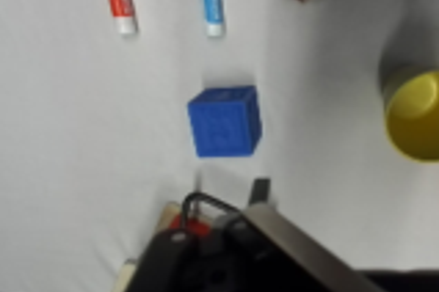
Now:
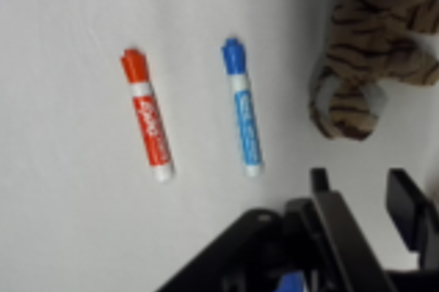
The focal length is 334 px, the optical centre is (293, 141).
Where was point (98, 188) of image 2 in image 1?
[61, 42]
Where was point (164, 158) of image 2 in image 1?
[127, 10]
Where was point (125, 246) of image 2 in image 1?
[88, 106]
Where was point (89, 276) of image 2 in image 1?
[53, 136]
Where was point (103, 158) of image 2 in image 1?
[67, 9]
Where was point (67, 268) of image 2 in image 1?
[32, 126]
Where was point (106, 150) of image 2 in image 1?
[70, 0]
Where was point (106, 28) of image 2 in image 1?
out of view
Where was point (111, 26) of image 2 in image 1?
out of view
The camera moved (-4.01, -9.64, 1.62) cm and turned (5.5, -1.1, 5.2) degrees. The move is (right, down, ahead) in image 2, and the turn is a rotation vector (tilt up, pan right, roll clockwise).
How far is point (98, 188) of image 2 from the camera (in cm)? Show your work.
Match in image 1: (61, 42)
Lens distortion: small
Without the rotation = (61, 42) rotated by (-5.5, 1.1, -5.2) degrees = (69, 97)
Shift in y = 97 − 188 = -91 px
Pixels from centre = 97 − 141 = -44 px
Depth = (focal length × move down − pixels from centre × move ahead) ÷ shift = (334 × (-9.64) − (-44) × 1.62) ÷ (-91) = (-3219.76 − (-71.28)) ÷ (-91) = -3148.48 ÷ (-91) = 34.6 cm
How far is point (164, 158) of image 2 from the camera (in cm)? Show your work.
Match in image 1: (127, 10)
Lens distortion: small
Without the rotation = (127, 10) rotated by (-5.5, 1.1, -5.2) degrees = (130, 61)
Shift in y = 61 − 158 = -97 px
Pixels from centre = 61 − 141 = -80 px
Depth = (focal length × move down − pixels from centre × move ahead) ÷ shift = (334 × (-9.64) − (-80) × 1.62) ÷ (-97) = (-3219.76 − (-129.6)) ÷ (-97) = -3090.16 ÷ (-97) = 31.9 cm
